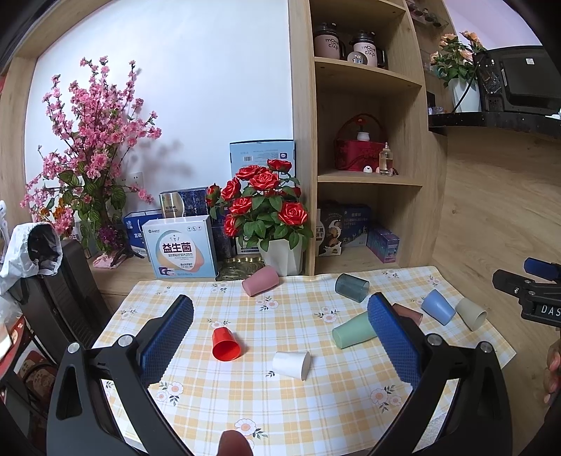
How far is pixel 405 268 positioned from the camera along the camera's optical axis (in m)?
0.747

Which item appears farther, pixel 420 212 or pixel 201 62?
pixel 201 62

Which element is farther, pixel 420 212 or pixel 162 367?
pixel 420 212

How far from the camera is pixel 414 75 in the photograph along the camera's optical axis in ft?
1.717

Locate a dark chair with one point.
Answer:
(60,295)

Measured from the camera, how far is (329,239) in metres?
0.921

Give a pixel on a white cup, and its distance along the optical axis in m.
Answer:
[292, 364], 0.365 m

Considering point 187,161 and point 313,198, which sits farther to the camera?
point 187,161

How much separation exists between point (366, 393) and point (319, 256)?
660 mm

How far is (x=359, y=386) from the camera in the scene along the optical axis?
1.128 feet

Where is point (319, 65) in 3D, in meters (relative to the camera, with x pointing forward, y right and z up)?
(0.510, 0.126, 0.516)

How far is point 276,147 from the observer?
0.844 m

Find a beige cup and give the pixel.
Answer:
(472,313)

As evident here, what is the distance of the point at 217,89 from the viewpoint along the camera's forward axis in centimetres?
80.4

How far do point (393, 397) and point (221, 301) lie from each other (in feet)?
1.796

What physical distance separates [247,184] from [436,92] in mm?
1144

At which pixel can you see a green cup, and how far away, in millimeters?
[352,330], 439 millimeters

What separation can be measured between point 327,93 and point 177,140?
0.730 m

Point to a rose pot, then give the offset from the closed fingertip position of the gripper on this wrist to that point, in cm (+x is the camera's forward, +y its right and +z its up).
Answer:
[277, 246], offset (55.7, -0.4, -0.7)

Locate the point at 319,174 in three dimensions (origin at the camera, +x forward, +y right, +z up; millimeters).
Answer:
(643, 125, 179)

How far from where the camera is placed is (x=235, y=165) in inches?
33.99

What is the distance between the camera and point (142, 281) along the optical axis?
2.367 feet

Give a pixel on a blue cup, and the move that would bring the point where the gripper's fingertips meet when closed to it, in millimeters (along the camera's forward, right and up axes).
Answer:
[437,307], offset (338, 456, -179)
